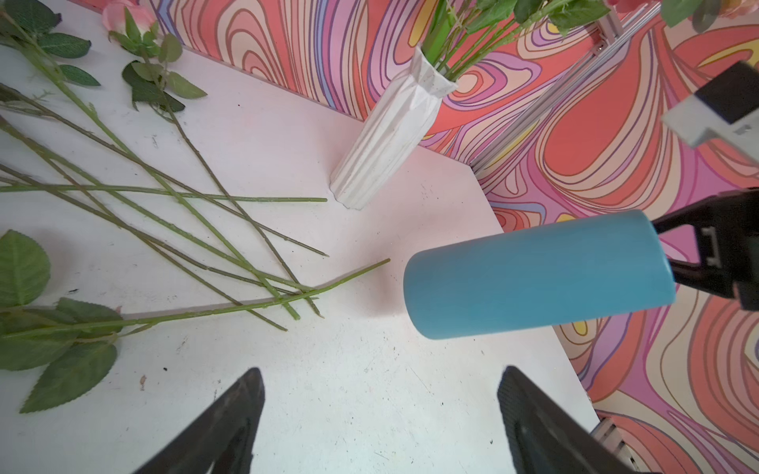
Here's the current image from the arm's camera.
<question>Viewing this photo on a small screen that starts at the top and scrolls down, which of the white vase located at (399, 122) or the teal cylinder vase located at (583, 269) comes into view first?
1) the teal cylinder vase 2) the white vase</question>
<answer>2</answer>
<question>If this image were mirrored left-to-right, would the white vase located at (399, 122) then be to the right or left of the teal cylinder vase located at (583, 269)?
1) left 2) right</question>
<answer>2</answer>
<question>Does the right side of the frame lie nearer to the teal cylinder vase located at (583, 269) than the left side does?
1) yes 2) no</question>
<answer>1</answer>
